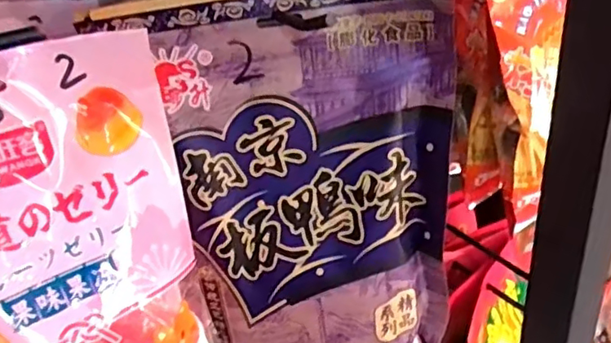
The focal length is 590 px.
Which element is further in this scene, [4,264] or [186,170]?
[186,170]

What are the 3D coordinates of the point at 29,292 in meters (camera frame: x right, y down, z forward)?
(-0.135, 0.059, 0.282)

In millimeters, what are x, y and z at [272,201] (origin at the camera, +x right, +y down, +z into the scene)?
(-19, 18, 345)

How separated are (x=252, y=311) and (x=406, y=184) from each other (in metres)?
0.12

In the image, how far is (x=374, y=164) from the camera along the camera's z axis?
13.00 inches

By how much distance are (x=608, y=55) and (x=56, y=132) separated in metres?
0.26

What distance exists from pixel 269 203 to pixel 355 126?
0.220 ft

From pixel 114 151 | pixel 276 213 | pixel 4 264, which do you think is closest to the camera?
pixel 4 264

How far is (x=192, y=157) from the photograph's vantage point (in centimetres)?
32.9

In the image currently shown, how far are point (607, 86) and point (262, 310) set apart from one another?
0.23 metres

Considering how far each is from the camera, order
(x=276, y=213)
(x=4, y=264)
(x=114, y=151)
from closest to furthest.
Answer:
(x=4, y=264) → (x=114, y=151) → (x=276, y=213)

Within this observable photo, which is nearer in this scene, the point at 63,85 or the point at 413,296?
the point at 63,85

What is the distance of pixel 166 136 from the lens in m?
0.32

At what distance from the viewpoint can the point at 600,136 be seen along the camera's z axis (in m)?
0.28

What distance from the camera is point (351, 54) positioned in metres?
0.32

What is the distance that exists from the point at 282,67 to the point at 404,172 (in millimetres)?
91

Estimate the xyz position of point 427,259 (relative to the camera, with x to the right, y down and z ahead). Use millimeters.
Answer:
(75, 54, 360)

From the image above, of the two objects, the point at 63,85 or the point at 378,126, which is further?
the point at 378,126

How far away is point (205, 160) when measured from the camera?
332mm

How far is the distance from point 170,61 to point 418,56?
13.2 cm

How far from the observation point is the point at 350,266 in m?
0.35

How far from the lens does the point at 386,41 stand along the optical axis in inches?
12.41

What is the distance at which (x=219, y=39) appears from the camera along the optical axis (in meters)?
0.31
